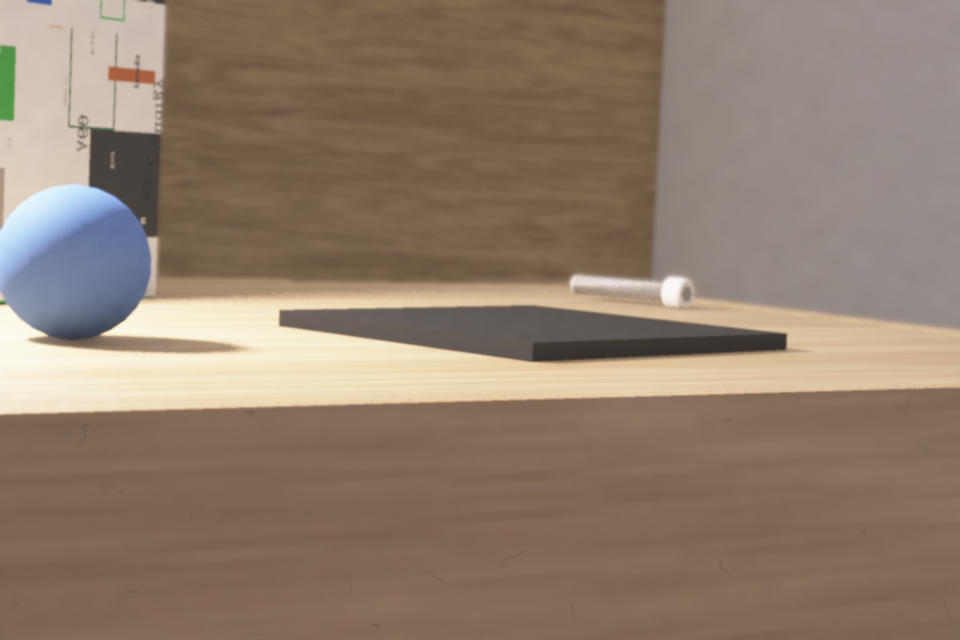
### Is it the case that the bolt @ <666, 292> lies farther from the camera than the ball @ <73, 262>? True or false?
true

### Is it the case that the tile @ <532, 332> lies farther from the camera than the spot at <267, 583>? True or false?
true

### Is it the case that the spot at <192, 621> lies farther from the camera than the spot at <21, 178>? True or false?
false

